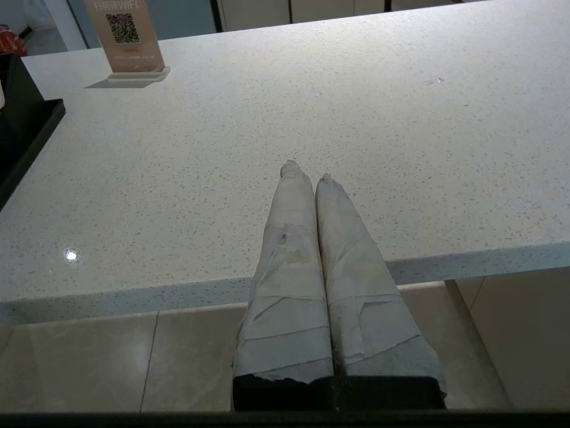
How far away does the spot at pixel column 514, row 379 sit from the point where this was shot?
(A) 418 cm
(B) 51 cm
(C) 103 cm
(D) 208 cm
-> C
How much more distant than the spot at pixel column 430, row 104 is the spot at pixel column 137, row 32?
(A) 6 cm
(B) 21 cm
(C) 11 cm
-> C
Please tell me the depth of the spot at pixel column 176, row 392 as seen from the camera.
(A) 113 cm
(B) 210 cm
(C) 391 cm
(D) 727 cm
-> A
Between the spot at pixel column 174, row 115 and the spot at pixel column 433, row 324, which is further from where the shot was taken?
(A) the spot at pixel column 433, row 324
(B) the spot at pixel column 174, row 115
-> A
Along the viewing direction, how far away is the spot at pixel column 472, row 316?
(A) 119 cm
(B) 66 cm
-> A
